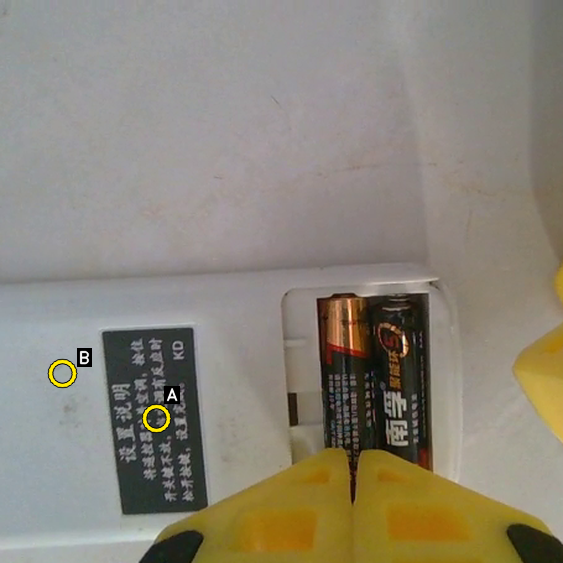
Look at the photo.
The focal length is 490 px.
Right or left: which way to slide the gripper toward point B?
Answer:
left
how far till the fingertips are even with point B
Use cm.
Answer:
0.6 cm
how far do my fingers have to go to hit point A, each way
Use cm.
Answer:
left 3.8 cm; up 1.1 cm; forward 0.4 cm
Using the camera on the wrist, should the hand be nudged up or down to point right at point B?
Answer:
up
